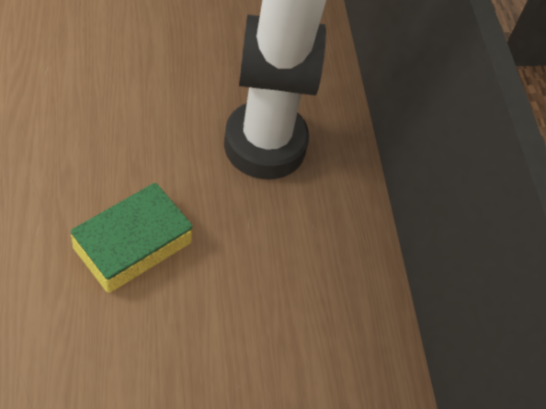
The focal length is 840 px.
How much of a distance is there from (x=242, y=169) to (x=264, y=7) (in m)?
0.247

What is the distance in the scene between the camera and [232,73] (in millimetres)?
1068

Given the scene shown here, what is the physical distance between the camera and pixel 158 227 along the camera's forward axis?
88.8 cm

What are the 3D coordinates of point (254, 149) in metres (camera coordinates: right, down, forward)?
(-0.022, -0.063, 0.961)

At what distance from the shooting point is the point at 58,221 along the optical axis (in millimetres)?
917

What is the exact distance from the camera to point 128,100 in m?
1.023

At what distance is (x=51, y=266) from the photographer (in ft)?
2.908

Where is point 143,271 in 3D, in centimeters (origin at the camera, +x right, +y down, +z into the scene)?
(-13.8, 7.1, 89.3)

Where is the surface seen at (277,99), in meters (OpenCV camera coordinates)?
(0.004, -0.112, 0.891)

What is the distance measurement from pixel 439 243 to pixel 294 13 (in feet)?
0.877

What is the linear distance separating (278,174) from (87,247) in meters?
0.240

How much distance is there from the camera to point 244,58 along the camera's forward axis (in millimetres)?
839

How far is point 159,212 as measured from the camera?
2.947 feet

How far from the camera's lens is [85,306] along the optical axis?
0.866 metres

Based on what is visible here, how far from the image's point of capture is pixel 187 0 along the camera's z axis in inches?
44.58
